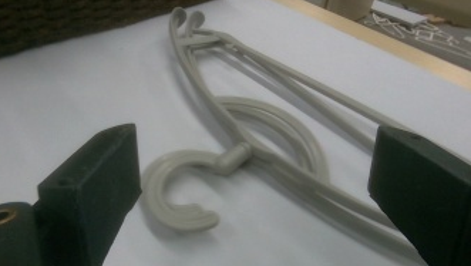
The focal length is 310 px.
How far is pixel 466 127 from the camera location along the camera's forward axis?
0.30m

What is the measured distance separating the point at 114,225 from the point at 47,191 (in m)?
0.02

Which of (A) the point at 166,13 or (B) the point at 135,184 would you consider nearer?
(B) the point at 135,184

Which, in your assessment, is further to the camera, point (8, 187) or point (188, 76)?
point (188, 76)

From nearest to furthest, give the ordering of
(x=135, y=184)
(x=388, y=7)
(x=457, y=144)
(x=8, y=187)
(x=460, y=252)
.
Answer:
(x=460, y=252) < (x=135, y=184) < (x=8, y=187) < (x=457, y=144) < (x=388, y=7)

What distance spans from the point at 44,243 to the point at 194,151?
0.18 m

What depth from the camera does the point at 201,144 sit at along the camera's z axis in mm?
258

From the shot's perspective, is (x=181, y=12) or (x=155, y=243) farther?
(x=181, y=12)

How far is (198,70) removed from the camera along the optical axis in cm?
32.9

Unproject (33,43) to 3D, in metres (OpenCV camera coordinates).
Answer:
(-0.227, -0.101, 0.334)

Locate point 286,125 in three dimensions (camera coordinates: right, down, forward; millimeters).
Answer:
(45, -7, 274)

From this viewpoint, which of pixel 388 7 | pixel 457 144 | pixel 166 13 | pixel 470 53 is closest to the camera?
pixel 457 144

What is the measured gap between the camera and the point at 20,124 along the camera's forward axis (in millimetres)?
256

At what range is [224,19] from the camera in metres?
0.43

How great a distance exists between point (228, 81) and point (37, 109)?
0.596 ft

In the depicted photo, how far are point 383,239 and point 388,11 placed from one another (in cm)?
233.3

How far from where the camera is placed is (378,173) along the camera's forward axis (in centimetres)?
9.8

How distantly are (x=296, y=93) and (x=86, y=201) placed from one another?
0.27 meters

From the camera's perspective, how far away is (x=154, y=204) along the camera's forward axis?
20.7cm

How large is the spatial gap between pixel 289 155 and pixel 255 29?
22.8 centimetres

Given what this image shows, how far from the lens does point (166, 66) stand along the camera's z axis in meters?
0.34

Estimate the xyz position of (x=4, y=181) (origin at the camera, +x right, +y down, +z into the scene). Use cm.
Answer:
(-16.5, 3.5, 21.6)

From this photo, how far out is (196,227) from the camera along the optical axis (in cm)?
19.6
